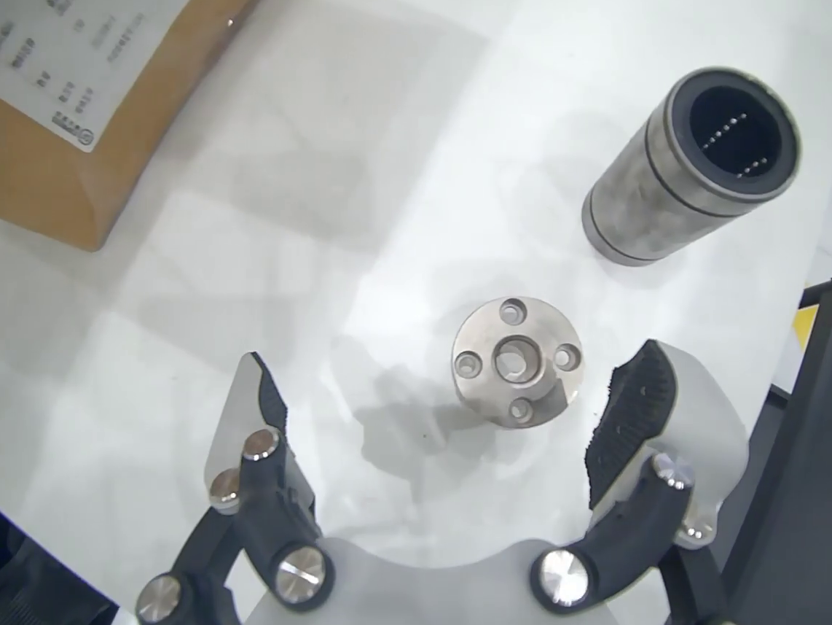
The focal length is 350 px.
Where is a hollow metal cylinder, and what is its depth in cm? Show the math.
Location: (717, 150)
Edge pixels: (654, 110), (717, 228)
Span in the image = √((717 − 654)² + (228 − 110)²) = 134 px
Real span ≈ 4.8 cm
Distance from the camera = focal length × real span ÷ span in the image = 350 × 4.8 ÷ 134 = 12.5 cm
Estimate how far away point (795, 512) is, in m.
0.345
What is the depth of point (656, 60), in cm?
18.9
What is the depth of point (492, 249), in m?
0.175
